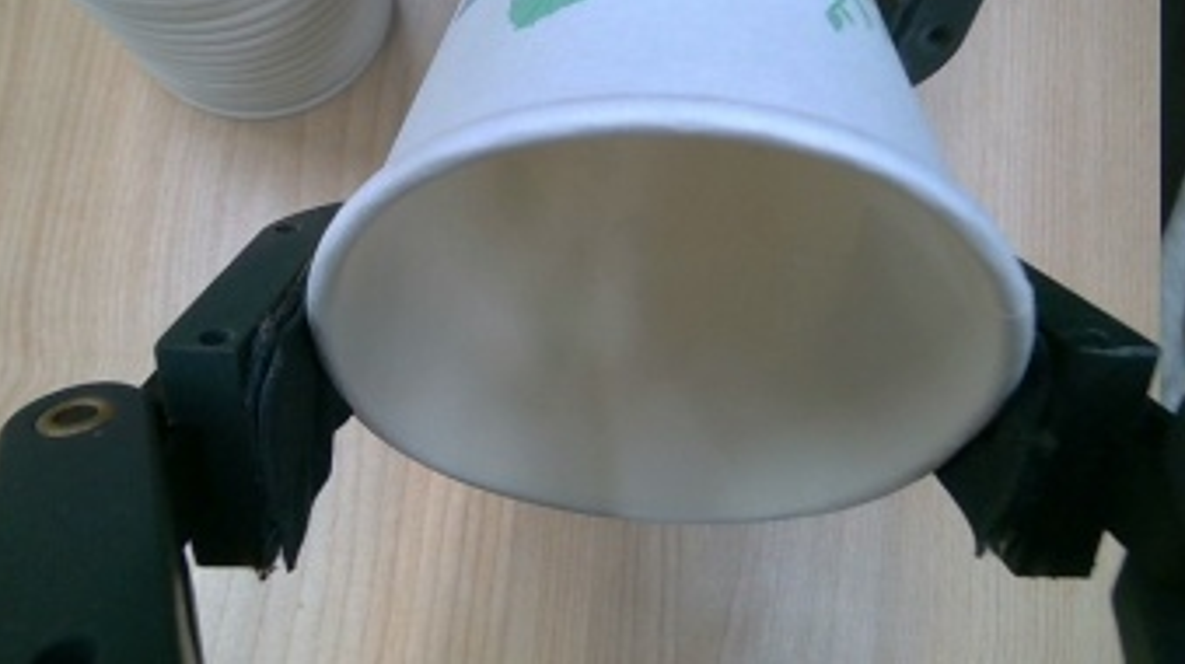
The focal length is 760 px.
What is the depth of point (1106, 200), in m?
0.221
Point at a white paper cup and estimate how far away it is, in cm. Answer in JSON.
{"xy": [672, 291], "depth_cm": 11.8}
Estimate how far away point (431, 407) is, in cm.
9.3
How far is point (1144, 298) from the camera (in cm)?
21.7
